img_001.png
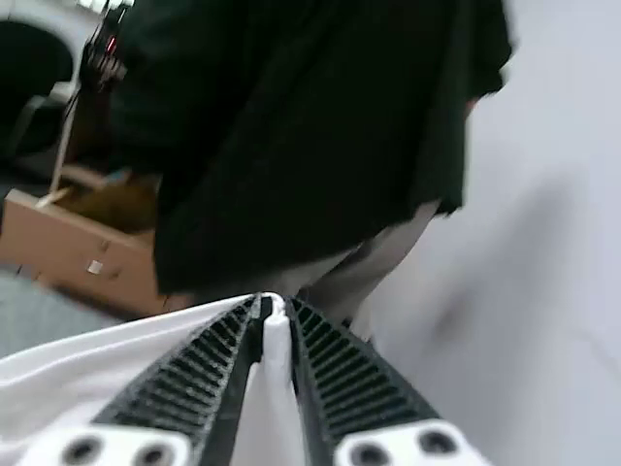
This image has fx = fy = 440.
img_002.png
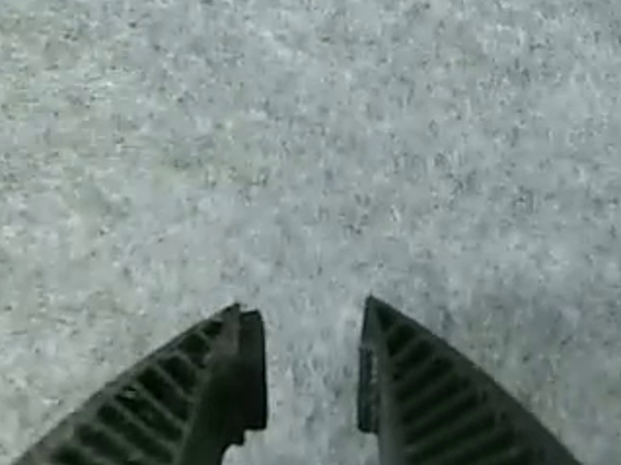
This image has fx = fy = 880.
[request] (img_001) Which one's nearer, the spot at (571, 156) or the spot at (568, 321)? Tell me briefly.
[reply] The spot at (568, 321), it seems.
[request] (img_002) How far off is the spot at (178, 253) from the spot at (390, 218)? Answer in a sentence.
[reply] It comes to 40 mm.
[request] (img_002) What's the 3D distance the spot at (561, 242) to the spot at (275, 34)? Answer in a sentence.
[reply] It's about 69 mm.
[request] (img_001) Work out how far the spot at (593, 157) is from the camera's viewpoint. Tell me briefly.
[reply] Maybe 538 mm.
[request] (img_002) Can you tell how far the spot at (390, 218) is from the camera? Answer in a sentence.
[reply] I'd estimate 162 mm.
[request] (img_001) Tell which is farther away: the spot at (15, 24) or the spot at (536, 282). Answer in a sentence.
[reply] It's the spot at (15, 24).
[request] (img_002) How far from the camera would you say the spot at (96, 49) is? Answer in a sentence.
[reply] It's 180 mm away.
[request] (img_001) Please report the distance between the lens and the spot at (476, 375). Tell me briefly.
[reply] Around 607 mm.
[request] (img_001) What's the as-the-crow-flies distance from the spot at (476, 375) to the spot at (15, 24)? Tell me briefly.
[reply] Around 1740 mm.
